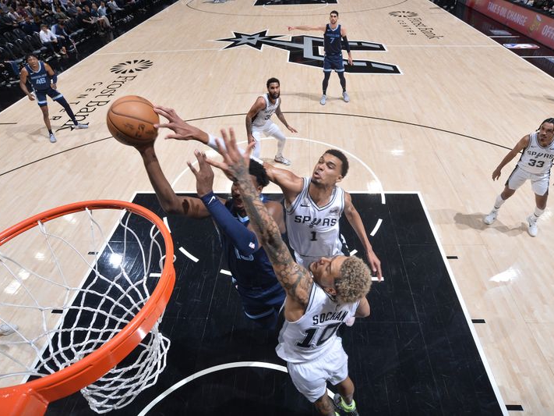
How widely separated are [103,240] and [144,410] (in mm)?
2492

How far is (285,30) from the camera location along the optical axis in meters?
13.5

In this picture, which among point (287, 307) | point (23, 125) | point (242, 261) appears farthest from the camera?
point (23, 125)

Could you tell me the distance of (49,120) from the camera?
7620 mm

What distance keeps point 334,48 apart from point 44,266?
6768mm

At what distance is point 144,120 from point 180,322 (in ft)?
7.58

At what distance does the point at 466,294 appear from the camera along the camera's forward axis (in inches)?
158

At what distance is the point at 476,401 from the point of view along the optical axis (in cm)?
311

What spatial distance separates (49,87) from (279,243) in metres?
7.20

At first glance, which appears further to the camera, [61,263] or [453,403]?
[61,263]

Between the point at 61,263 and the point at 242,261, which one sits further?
the point at 61,263

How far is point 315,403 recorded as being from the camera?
2.70m

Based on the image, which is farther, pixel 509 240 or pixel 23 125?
pixel 23 125

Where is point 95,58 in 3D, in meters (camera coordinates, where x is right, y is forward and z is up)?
(-5.89, 11.58, 4.84)

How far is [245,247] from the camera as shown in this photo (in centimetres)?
236

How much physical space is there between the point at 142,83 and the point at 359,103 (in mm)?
5799

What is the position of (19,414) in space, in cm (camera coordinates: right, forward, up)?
(-115, 161, -92)

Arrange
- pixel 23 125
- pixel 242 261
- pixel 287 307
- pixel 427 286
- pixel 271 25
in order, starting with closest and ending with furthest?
pixel 287 307 < pixel 242 261 < pixel 427 286 < pixel 23 125 < pixel 271 25

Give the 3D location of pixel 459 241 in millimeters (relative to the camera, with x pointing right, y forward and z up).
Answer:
(2468, 4669, -454)

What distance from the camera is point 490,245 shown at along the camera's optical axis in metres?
4.61

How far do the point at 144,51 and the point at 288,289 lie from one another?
488 inches

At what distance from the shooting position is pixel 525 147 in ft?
13.9

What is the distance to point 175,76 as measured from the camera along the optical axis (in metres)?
9.98
